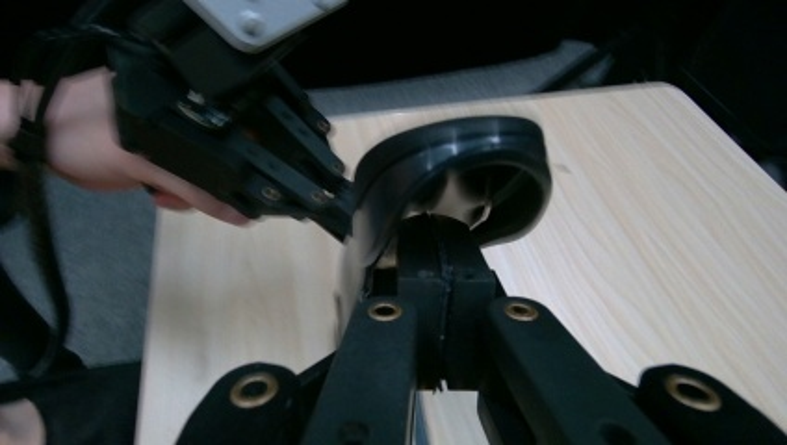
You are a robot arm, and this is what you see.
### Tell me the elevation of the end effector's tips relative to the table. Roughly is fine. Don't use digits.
One hundred ninety-five millimetres.

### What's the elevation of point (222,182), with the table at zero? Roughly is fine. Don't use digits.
One hundred fifty-six millimetres.

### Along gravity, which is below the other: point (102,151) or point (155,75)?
Point (102,151).

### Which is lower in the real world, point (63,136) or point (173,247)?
Point (173,247).

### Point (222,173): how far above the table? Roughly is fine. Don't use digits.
One hundred sixty-one millimetres.

